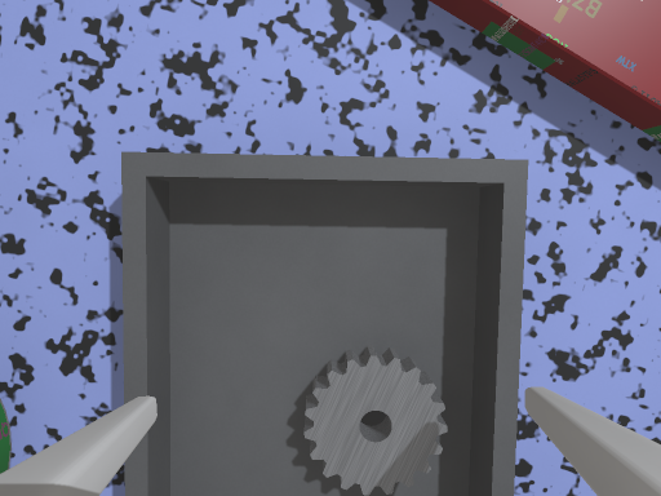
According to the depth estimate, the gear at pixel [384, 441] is 17.4 centimetres from the camera.
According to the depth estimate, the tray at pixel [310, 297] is 18.4 centimetres from the camera.
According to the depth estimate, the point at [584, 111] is 18.4 centimetres from the camera.
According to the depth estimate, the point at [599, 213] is 18.7 centimetres from the camera.
